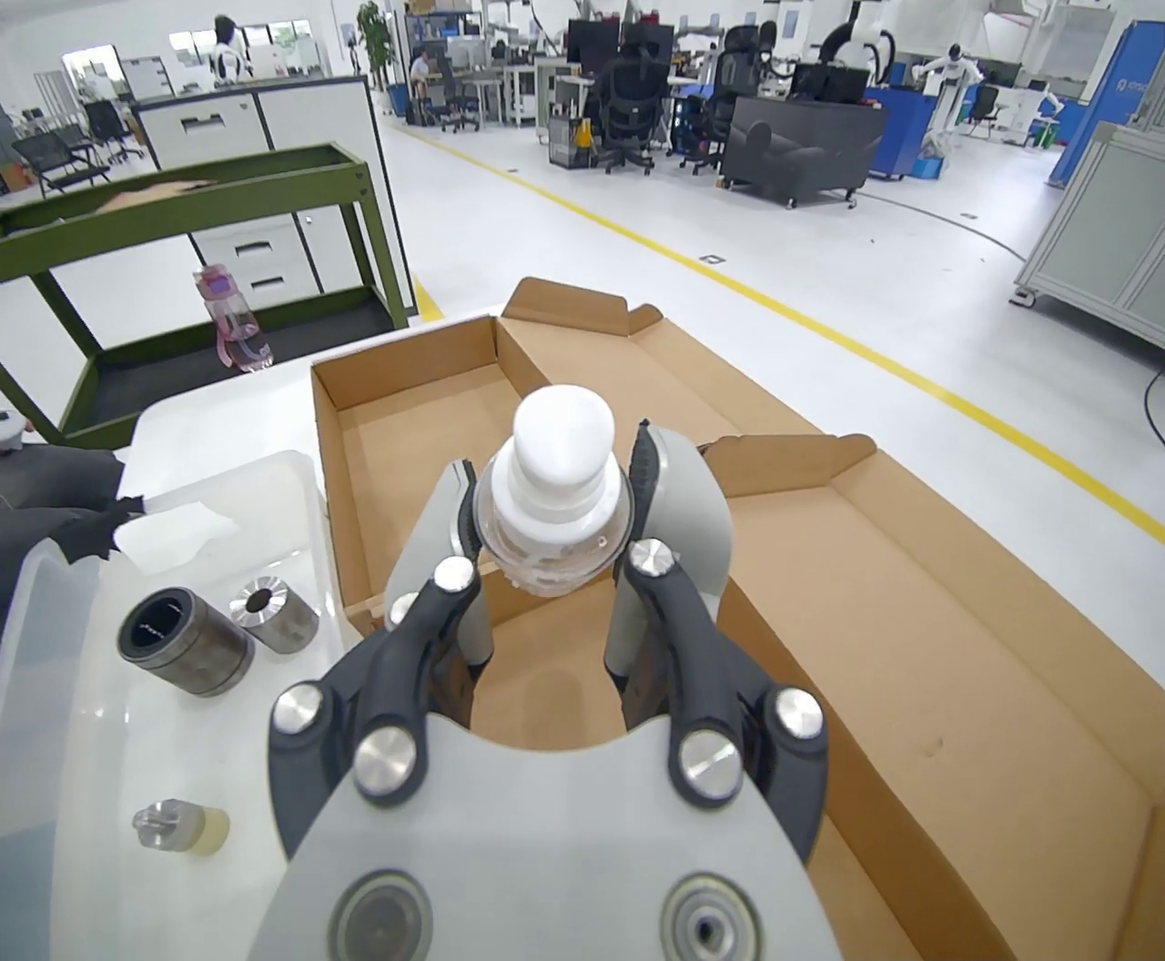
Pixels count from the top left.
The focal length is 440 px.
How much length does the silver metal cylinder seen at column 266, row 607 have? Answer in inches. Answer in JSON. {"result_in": 2.4}
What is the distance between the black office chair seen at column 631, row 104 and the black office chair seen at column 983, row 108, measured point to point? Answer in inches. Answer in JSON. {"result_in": 205.4}
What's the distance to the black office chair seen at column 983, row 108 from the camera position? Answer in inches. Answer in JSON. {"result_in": 189.2}
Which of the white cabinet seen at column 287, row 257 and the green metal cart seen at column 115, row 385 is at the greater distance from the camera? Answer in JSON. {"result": "white cabinet"}
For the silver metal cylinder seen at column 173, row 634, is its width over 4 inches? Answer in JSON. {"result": false}
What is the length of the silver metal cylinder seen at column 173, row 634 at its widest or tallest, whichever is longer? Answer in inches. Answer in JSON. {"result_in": 3.3}
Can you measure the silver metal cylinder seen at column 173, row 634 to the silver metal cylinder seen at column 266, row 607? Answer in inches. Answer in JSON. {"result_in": 2.1}
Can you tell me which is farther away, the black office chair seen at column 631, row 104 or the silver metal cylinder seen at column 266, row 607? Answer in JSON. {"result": "black office chair"}
